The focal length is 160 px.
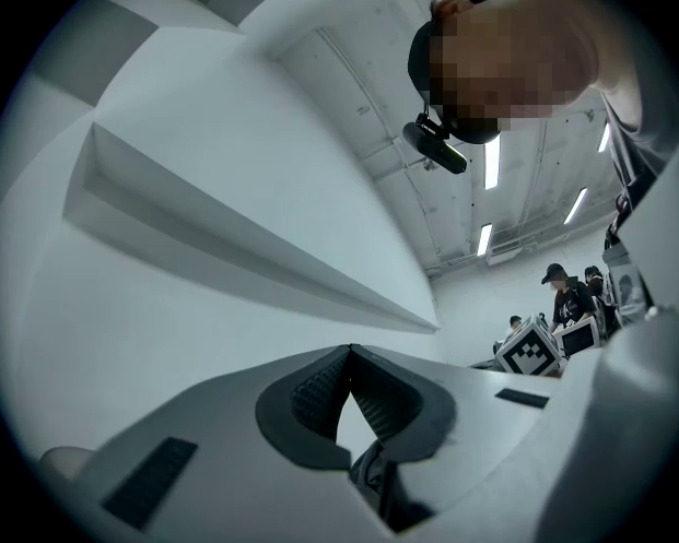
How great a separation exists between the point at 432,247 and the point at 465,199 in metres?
1.217

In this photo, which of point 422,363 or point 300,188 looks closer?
point 422,363

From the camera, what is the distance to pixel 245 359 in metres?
0.393

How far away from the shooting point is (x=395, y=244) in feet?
5.537

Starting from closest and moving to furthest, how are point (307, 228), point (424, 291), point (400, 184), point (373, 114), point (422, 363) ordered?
point (422, 363), point (307, 228), point (373, 114), point (400, 184), point (424, 291)

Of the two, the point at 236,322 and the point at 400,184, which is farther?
the point at 400,184

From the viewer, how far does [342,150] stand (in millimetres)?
1209

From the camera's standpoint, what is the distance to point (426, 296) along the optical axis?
280.1 centimetres

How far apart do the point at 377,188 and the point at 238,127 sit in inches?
72.18

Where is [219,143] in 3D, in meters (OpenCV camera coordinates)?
(-0.316, -0.329, 0.308)

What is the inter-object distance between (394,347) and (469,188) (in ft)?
8.483

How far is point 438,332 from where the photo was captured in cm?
376.4

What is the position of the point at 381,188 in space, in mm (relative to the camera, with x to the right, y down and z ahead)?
(535, -1080, 1962)

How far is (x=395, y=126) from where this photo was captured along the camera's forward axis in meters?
1.347

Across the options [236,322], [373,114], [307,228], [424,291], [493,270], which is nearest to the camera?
[236,322]

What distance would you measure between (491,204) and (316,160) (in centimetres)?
333.2

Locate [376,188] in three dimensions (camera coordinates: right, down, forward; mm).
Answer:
(454, -1026, 1872)

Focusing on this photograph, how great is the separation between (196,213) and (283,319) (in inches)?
16.00

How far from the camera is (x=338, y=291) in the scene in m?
0.827

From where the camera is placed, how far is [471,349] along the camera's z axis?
326.7 centimetres

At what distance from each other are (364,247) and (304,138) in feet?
2.211

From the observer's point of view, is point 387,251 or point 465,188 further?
point 465,188

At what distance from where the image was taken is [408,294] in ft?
4.944
